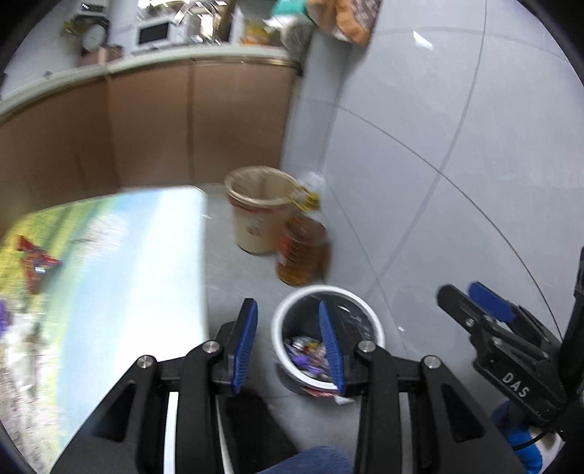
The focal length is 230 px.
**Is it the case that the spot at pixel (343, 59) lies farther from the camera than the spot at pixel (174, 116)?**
no

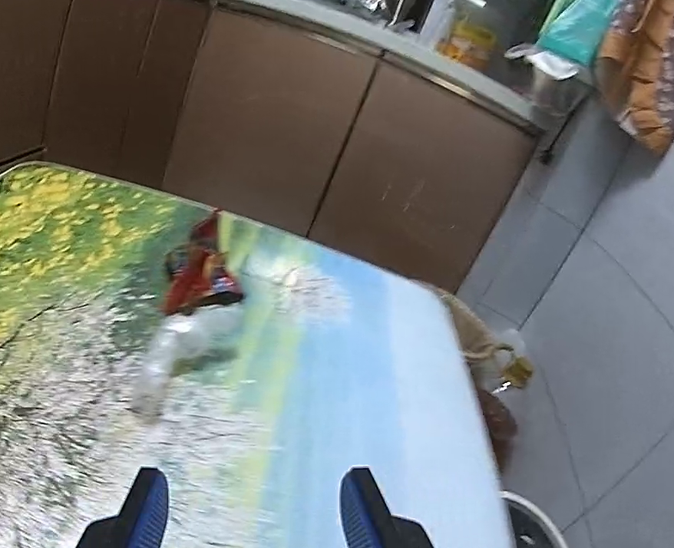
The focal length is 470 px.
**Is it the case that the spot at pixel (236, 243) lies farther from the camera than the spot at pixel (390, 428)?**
yes

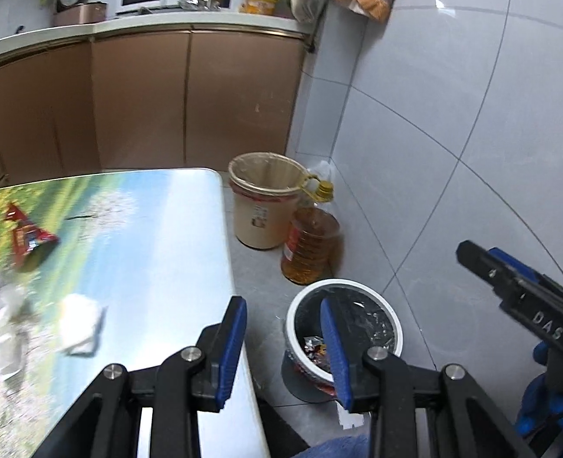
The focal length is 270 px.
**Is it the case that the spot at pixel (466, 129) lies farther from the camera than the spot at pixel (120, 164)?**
no

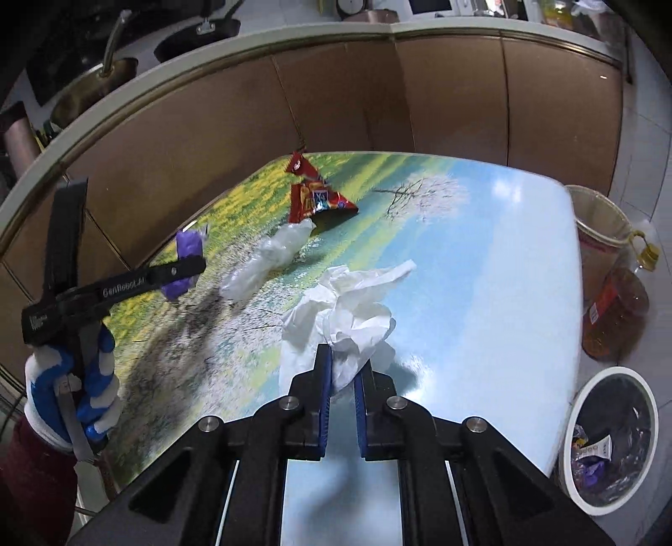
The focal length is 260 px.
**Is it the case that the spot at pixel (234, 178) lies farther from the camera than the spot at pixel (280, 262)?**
yes

